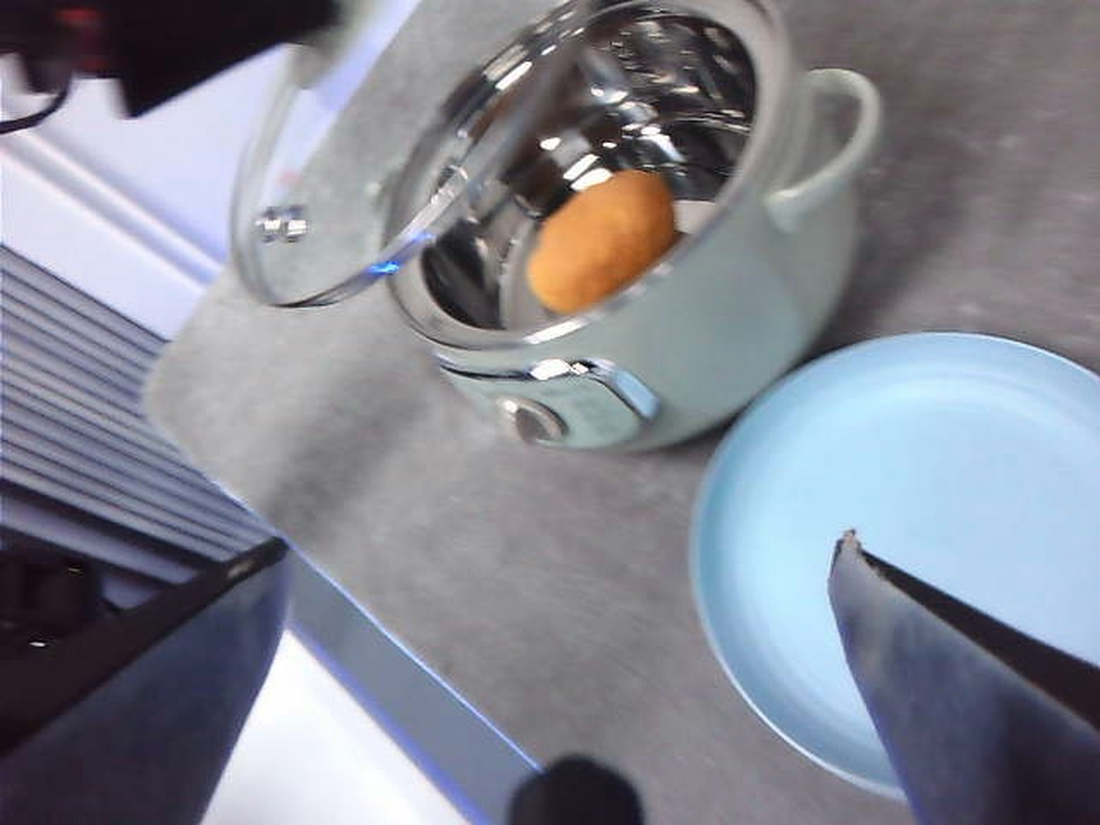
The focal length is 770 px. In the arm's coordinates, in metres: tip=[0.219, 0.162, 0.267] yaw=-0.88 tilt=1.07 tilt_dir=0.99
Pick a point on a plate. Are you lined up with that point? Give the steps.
Plate: at (949, 446)
Spot straight below the gripper: (852, 798)
Gap right in the picture ≈ 0.075 m
Gap up in the picture ≈ 0.139 m
Picture right, in the arm's axes = (cos(yaw), sin(yaw)) = (cos(-0.88), sin(-0.88)) = (0.637, -0.771)
Picture up, in the arm's axes = (-sin(yaw), cos(yaw)) = (0.771, 0.637)
Move = gap right · picture right + gap up · picture up = 0.075 · (0.637, -0.771) + 0.139 · (0.771, 0.637) = (0.155, 0.031) m
New position = tip + move = (0.219, 0.162) + (0.155, 0.031) = (0.374, 0.193) m
Distance to move = √(0.155² + 0.031²) = 0.158 m
Lined up (within 0.02 m)? 0.158 ≥ 0.02, so no
